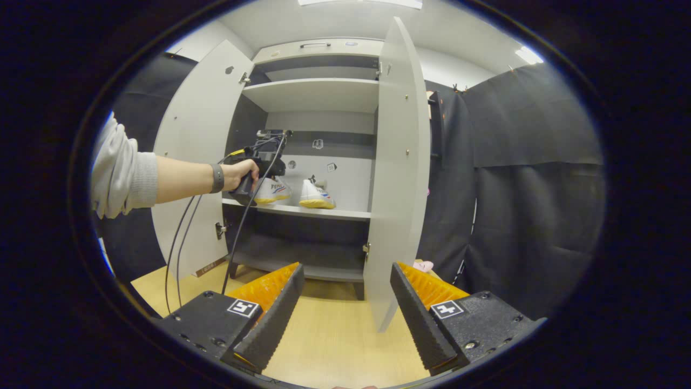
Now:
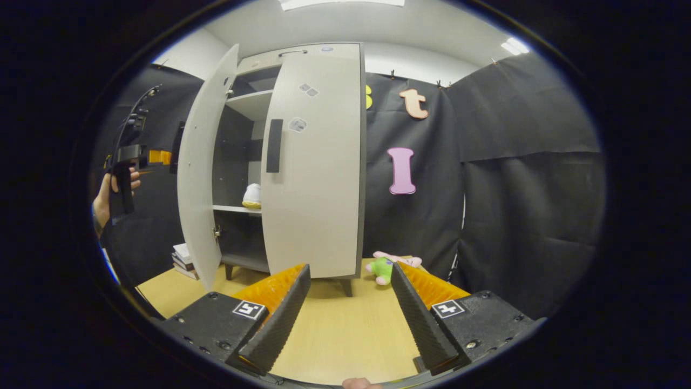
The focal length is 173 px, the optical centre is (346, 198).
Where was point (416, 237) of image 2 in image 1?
[426, 241]
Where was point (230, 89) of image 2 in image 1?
[246, 78]
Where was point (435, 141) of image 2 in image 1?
[450, 145]
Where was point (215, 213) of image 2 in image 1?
[223, 207]
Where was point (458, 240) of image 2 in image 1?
[466, 245]
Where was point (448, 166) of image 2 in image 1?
[461, 170]
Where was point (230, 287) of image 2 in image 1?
[231, 286]
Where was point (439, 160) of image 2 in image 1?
[453, 164]
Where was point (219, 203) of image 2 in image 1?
[228, 197]
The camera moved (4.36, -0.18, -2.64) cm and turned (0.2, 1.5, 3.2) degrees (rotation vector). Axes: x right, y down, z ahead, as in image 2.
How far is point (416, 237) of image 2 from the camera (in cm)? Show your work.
Match in image 1: (426, 241)
Lens distortion: too large to triangulate
Estimated depth ≈ 101.5 cm
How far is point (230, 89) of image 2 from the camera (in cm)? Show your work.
Match in image 1: (246, 78)
Lens distortion: too large to triangulate
Estimated depth ≈ 42.1 cm
